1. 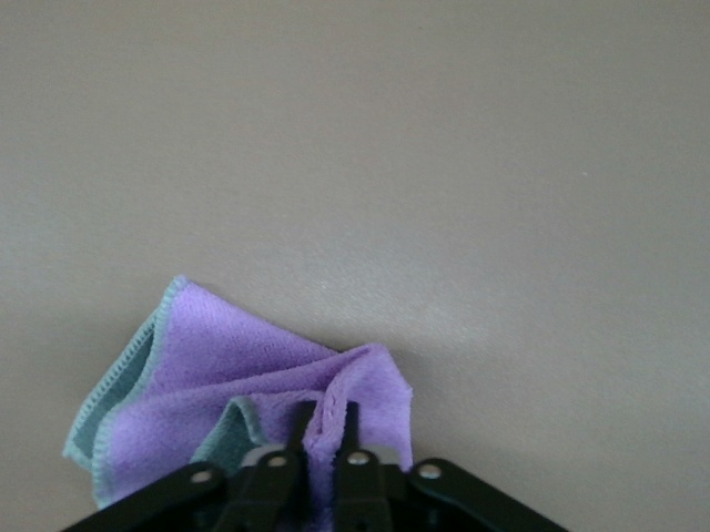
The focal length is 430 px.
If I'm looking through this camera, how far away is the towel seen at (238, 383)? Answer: Approx. 16.8cm.
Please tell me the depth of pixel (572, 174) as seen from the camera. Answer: Approx. 20.0cm.
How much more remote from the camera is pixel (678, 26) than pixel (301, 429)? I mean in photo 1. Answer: Approx. 7.6cm.
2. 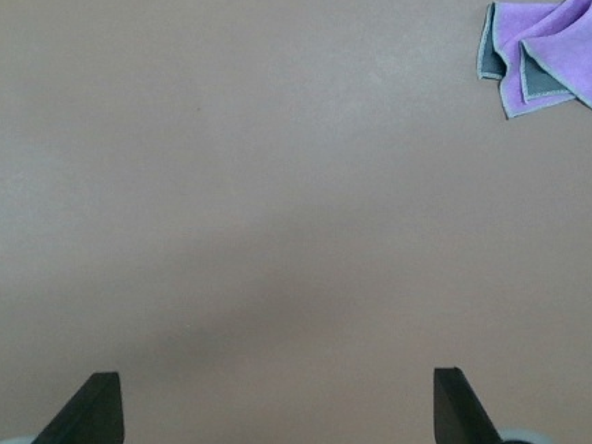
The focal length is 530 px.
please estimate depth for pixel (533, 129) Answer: Approx. 58.7cm.
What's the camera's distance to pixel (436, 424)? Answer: Approx. 14.9cm.
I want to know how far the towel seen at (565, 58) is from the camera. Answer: Approx. 56.3cm.
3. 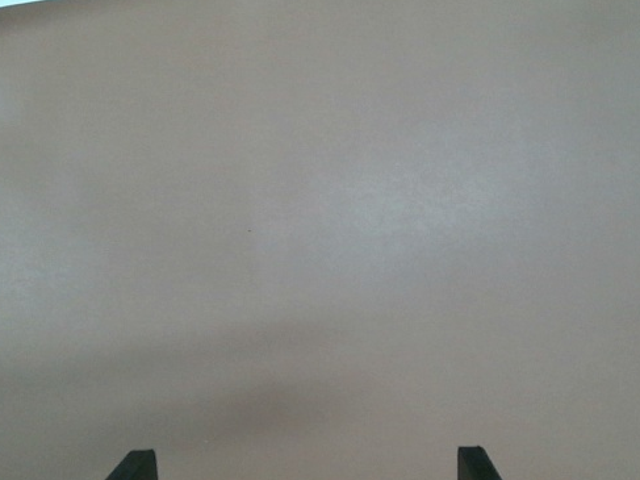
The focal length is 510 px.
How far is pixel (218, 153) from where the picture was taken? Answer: Approx. 62.1cm.
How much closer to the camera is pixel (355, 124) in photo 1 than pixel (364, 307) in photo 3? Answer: 40.8cm.
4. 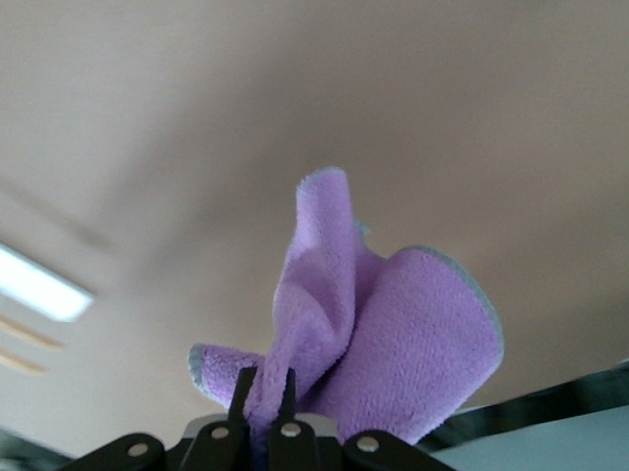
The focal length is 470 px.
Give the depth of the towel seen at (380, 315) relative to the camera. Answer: Approx. 19.3cm.
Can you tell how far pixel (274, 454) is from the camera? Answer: Approx. 10.8cm.
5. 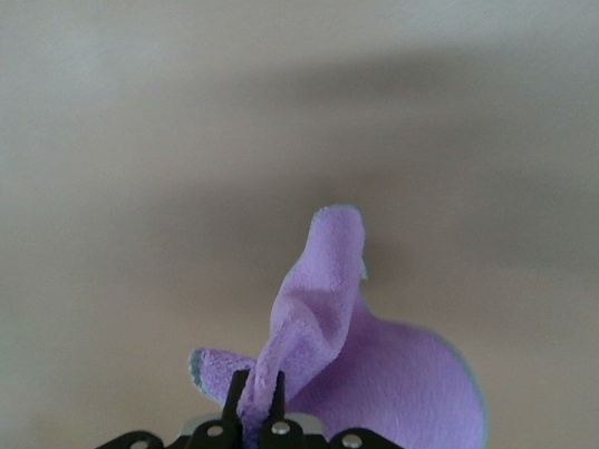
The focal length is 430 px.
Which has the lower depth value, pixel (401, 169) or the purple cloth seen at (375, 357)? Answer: The purple cloth seen at (375, 357).
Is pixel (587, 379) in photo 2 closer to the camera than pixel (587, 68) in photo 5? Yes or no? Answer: No.
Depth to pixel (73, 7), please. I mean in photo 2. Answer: Approx. 60.2cm.
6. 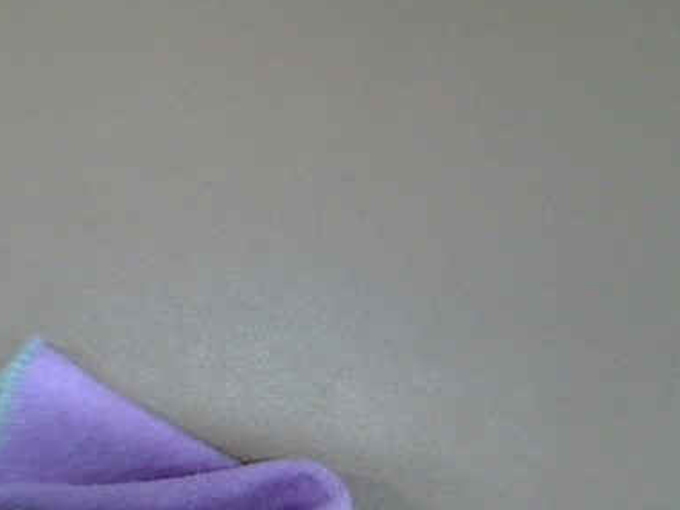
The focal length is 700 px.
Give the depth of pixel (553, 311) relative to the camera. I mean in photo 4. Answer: Approx. 69.5cm.
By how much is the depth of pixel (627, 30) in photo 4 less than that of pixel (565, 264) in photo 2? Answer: 18.3cm.
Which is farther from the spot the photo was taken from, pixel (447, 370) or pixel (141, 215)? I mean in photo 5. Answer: Pixel (141, 215).
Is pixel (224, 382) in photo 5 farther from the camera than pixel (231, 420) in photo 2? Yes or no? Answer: No.
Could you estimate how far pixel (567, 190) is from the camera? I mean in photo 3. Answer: Approx. 60.3cm.
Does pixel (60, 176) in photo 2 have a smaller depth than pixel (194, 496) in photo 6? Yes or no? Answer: No.
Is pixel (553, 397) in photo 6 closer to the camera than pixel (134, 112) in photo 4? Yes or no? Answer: Yes.
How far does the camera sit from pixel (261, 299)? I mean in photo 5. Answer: Approx. 45.7cm.
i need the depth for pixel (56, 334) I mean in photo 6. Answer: Approx. 22.2cm.
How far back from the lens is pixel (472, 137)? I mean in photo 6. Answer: Approx. 26.3cm.
